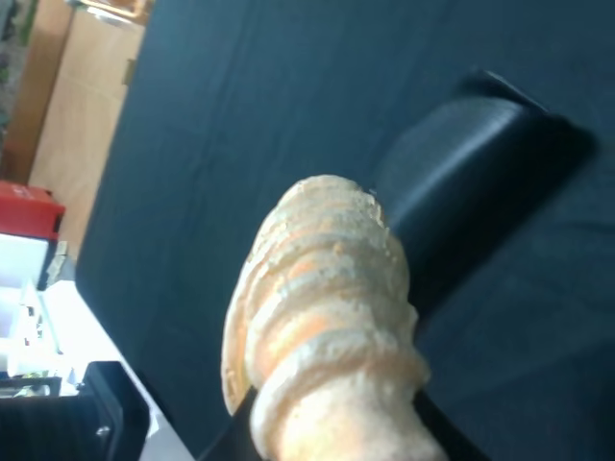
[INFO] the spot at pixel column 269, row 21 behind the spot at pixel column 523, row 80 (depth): 181 mm
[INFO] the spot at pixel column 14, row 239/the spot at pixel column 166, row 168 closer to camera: the spot at pixel column 166, row 168
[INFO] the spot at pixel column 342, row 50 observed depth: 404 mm
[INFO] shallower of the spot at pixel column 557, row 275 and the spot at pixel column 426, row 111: the spot at pixel column 557, row 275
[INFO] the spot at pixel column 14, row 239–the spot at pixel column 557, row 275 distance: 2897 mm
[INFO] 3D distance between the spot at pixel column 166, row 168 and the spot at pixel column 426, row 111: 305 mm
